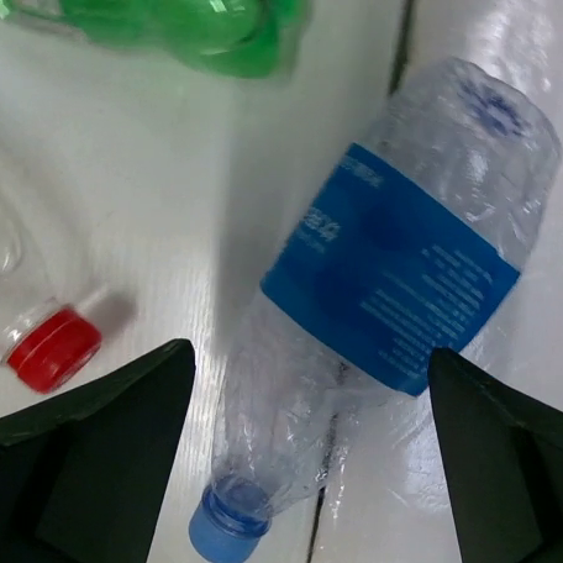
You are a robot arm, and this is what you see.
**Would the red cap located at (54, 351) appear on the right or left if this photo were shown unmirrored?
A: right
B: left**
B

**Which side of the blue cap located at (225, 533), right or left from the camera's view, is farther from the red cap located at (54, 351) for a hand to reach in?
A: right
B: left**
A

